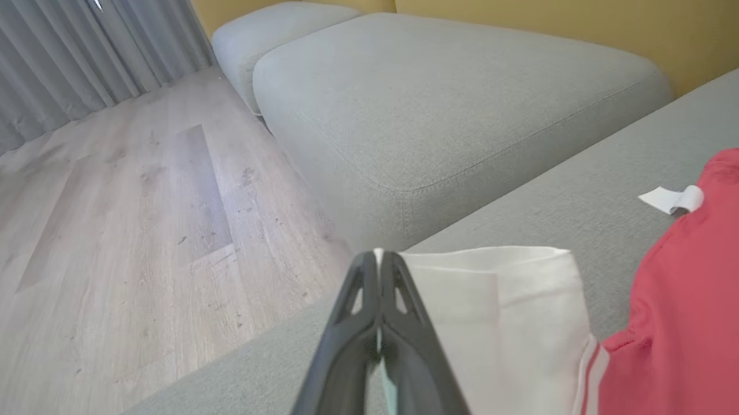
In camera coordinates, the point at (x=274, y=1) has a depth of 2.33 m.
Between the point at (x=625, y=294) and the point at (x=272, y=29), the more distant from the lens is the point at (x=272, y=29).
The z-distance from the camera to the point at (x=709, y=53) is 0.61 m.
The camera is separated from the point at (x=698, y=265) by 0.24 m.
The camera sees the point at (x=6, y=249) at a depth of 1.48 m.
